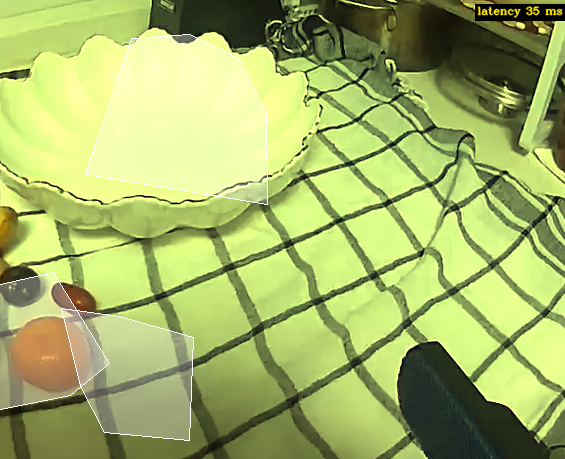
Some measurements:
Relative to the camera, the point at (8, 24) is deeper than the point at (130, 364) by 25.2 cm.
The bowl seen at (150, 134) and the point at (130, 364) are 25.3 cm apart.
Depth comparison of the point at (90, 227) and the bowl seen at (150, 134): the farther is the bowl seen at (150, 134).
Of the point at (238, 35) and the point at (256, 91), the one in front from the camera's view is the point at (256, 91).
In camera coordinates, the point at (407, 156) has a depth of 50.8 cm.
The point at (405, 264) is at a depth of 41.0 cm.
